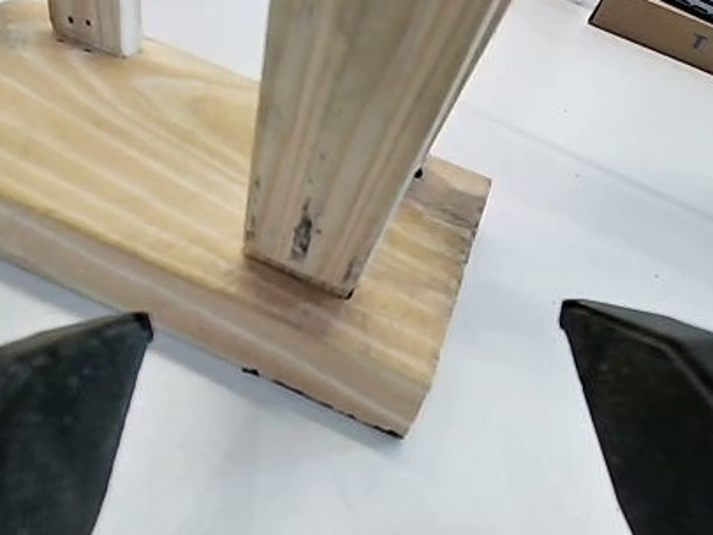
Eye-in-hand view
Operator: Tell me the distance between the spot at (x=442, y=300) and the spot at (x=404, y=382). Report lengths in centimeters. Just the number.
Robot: 3.7
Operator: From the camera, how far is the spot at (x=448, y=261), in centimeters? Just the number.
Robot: 18.7
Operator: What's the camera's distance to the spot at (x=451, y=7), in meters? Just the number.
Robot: 0.101
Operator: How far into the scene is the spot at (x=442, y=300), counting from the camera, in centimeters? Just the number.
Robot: 17.1
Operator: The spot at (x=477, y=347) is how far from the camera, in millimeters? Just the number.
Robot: 197
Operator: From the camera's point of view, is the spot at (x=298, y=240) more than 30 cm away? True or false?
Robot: false
